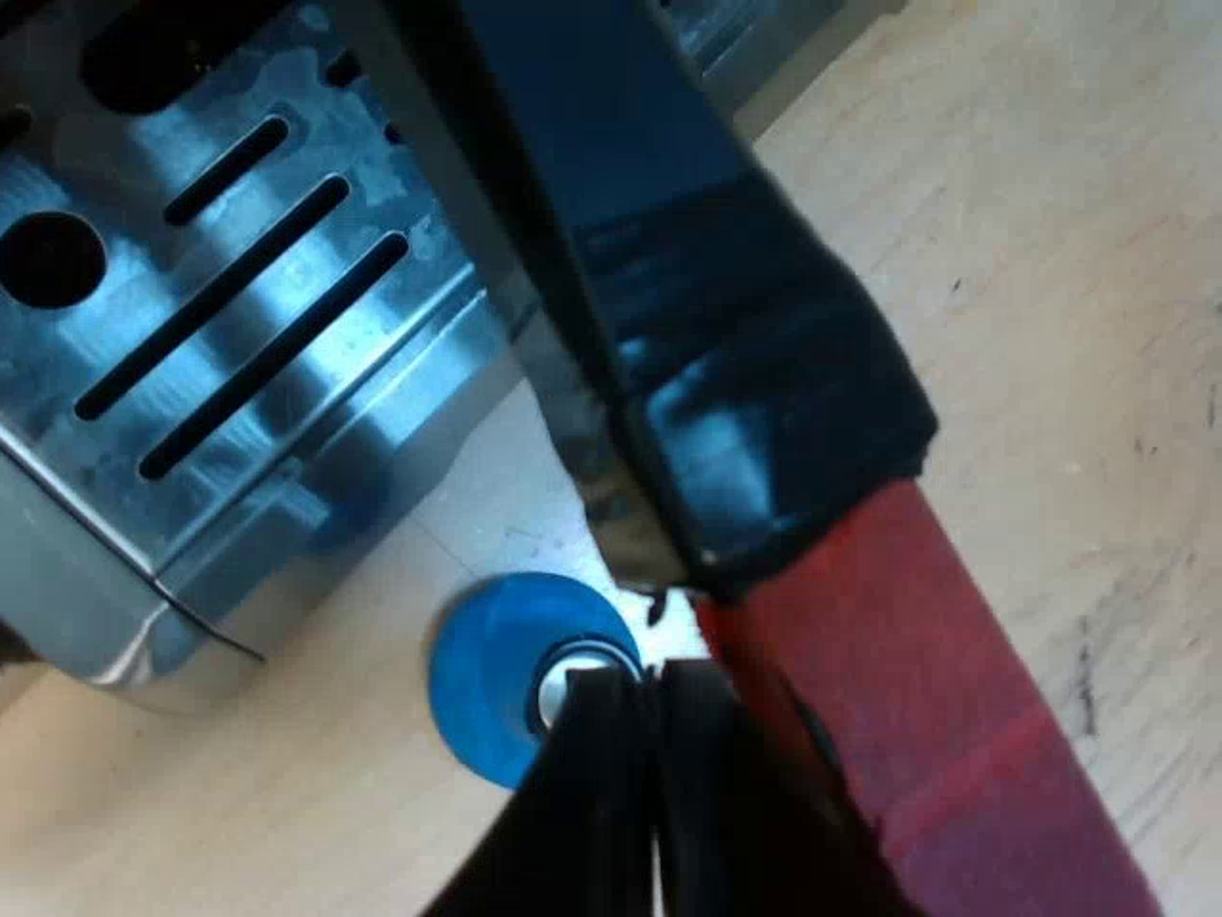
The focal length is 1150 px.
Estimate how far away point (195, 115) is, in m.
0.218
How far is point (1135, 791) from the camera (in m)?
0.312
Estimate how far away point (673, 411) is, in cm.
9.3
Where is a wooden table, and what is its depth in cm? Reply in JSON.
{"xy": [1070, 251], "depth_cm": 32.7}
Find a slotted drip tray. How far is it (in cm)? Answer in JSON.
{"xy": [231, 287], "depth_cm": 21.6}
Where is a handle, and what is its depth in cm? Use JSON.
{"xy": [764, 365], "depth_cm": 9.6}
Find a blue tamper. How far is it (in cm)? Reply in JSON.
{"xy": [491, 677], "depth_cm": 25.7}
